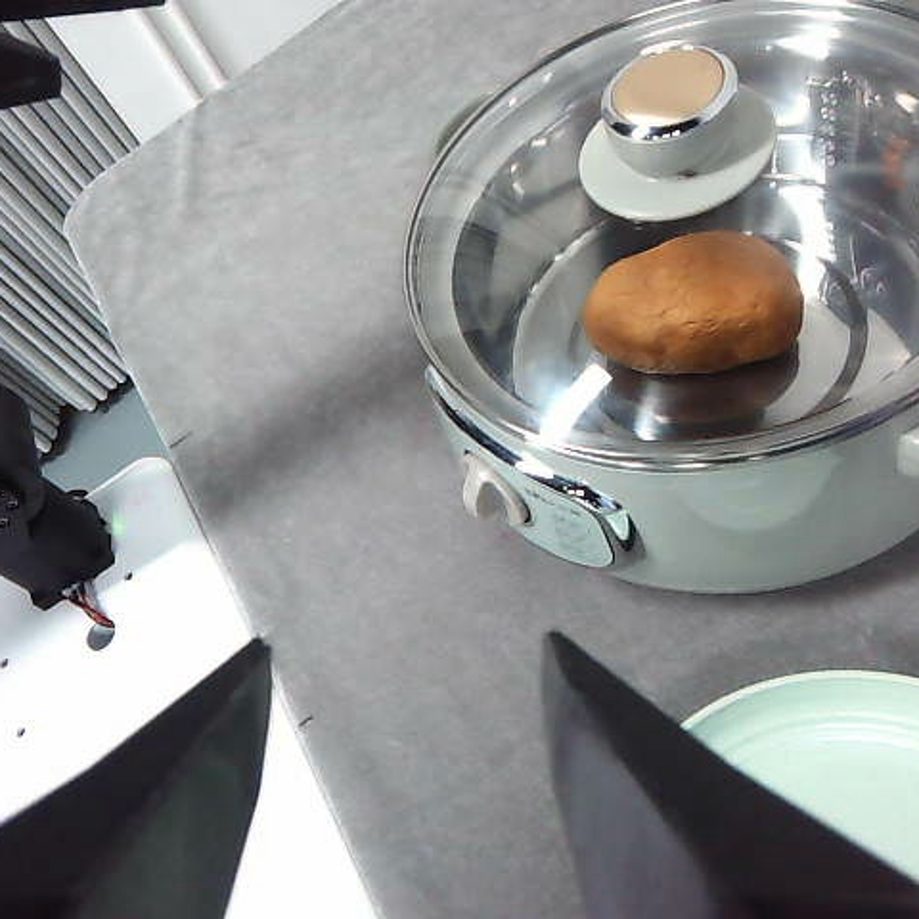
The side-to-side move that centers the gripper on the plate at (866, 768) is 18.2 cm right.
The along-axis distance from the fingertips to the plate at (866, 768) works out to 17.0 cm.
In this camera frame, the fingers aim at the plate at (866, 768) once they move down.
